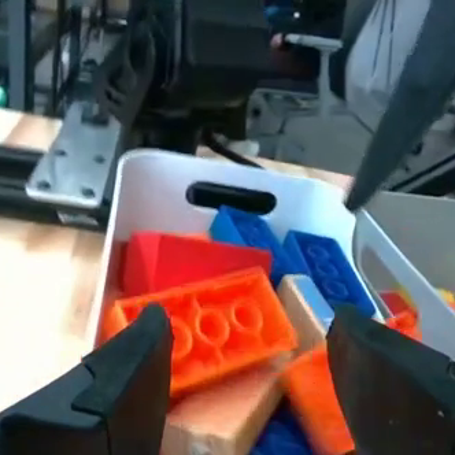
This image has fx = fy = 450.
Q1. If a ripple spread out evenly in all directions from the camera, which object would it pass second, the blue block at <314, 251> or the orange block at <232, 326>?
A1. the blue block

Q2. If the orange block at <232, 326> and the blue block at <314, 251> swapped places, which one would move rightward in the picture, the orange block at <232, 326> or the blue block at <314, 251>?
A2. the orange block

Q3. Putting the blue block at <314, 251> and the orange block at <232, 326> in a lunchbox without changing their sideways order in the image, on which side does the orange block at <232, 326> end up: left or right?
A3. left

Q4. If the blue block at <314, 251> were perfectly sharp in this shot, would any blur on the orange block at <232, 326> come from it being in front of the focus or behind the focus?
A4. in front of the focus

